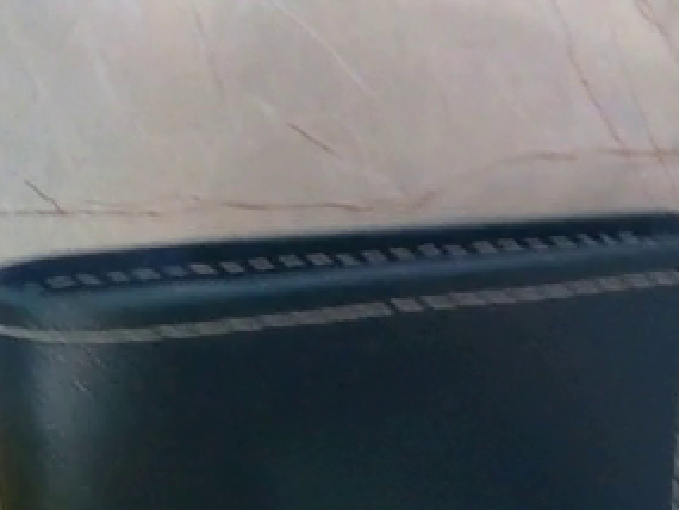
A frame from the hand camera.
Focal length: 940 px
Going straight from the surface at (613,420) to the surface at (294,396) covers 3.4 centimetres.
In this image, the depth of the surface at (201,284) is roughly 9.4 centimetres.
Comparing how far the surface at (370,15) and the surface at (337,470) are from the camera, the nearer is the surface at (337,470).
The camera sees the surface at (294,396) at a depth of 9.5 centimetres.
The surface at (370,15) and the surface at (287,465) are 6.1 centimetres apart.
Seen from the camera, the surface at (287,465) lies at a depth of 9.7 centimetres.
